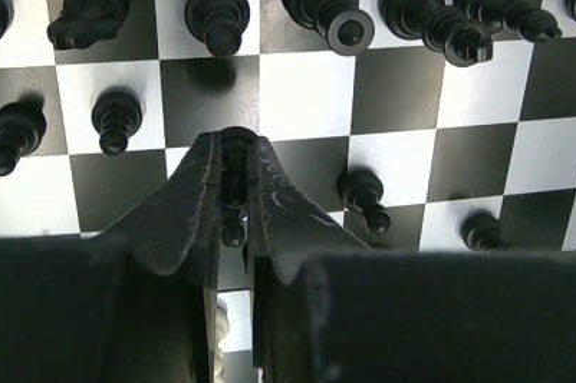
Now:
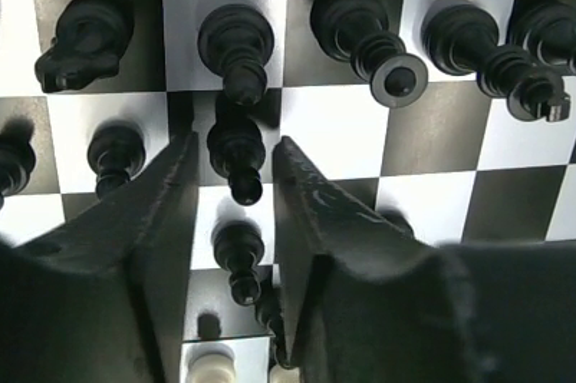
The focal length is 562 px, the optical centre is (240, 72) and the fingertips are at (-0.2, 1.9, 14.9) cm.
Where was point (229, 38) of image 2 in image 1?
[209, 7]
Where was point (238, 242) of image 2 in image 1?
[228, 193]
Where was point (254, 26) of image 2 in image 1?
out of view
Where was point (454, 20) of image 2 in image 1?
out of view
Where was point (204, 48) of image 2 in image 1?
[190, 18]
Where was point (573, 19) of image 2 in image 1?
out of view
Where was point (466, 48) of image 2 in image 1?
[414, 12]
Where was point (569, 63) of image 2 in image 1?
[503, 23]
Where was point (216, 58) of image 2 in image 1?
[199, 24]
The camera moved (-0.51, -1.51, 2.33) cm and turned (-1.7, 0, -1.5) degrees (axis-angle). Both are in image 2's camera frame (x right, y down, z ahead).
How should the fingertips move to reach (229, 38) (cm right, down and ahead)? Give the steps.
Match in image 1: (209, 7)
Lens distortion: small
Corrected for the turn = (209, 7) rotated by (1.7, 0, 1.5) degrees = (211, -11)
Parallax in y = -11 - 38 = -49 px
Pixels from centre = -11 - 72 = -83 px
Depth = (focal length * move down - pixels from centre * move ahead) / parallax = (562 * (-1.51) - (-83) * 2.33) / (-49) = (-848.62 - (-193.39)) / (-49) = -655.23 / (-49) = 13.4 cm
Right of the camera = (x - centre x) * depth / focal length = (229 - 240) * 13.4 / 562 = -0.3 cm
Down from the camera = (y - centre y) * depth / focal length = (38 - 72) * 13.4 / 562 = -0.8 cm
From the fingertips = (right, down, depth) - fingertips = (-0.3, -0.8, 13.4) - (-0.2, 1.9, 14.9) = (-0.1, -2.7, -1.5) cm
Would closing now pinch that exact spot? no
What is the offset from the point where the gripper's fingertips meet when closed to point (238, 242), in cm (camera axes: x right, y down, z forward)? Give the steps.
Match in image 1: (228, 193)
Lens distortion: small
Corrected for the turn = (228, 193) rotated by (1.7, 0, 1.5) degrees = (225, 175)
Parallax in y = 175 - 242 = -67 px
Pixels from centre = 175 - 72 = 103 px
Depth = (focal length * move down - pixels from centre * move ahead) / parallax = (562 * (-1.51) - 103 * 2.33) / (-67) = (-848.62 - 239.99) / (-67) = -1088.61 / (-67) = 16.2 cm
Right of the camera = (x - centre x) * depth / focal length = (238 - 240) * 16.2 / 562 = -0.1 cm
Down from the camera = (y - centre y) * depth / focal length = (242 - 72) * 16.2 / 562 = 4.9 cm
From the fingertips = (right, down, depth) - fingertips = (-0.1, 4.9, 16.2) - (-0.2, 1.9, 14.9) = (0.1, 3.0, 1.3) cm
Would closing now pinch that exact spot? no
